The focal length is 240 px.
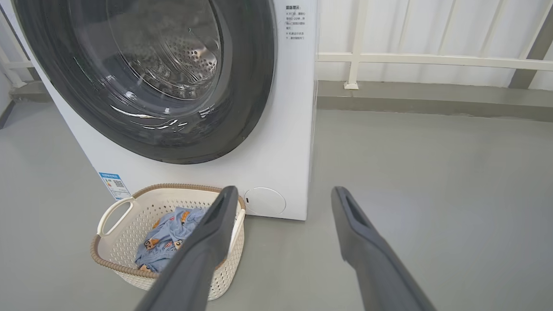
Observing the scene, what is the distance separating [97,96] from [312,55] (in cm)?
42.2

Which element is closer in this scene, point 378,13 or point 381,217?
point 381,217

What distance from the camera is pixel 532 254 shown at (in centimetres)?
51.7

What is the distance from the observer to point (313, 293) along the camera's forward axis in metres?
0.480

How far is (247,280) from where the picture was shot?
1.672 ft

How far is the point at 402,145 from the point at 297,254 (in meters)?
0.624

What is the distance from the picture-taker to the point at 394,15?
3.412 feet

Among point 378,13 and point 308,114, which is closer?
point 308,114

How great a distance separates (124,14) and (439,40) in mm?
1227

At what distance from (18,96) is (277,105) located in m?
1.911

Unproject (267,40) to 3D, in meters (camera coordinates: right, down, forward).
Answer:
(-0.013, -0.157, 0.324)

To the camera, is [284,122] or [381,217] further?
[381,217]

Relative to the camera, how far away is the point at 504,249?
534mm

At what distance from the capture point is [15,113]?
4.350 ft

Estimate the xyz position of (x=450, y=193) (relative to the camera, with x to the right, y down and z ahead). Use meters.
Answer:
(0.507, 0.111, 0.691)

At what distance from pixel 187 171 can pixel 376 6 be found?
1.058 m

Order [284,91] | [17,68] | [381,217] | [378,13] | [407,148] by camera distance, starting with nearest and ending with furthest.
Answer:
[284,91] → [381,217] → [407,148] → [378,13] → [17,68]

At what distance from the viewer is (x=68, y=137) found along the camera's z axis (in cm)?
107.3

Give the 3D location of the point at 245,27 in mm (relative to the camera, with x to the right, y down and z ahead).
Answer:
(-44, -178, 329)

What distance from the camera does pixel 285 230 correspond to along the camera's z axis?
0.611 m

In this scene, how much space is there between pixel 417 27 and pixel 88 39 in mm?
1216

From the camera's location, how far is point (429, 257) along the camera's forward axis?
1.739 feet

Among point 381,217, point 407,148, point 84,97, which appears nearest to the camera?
point 84,97
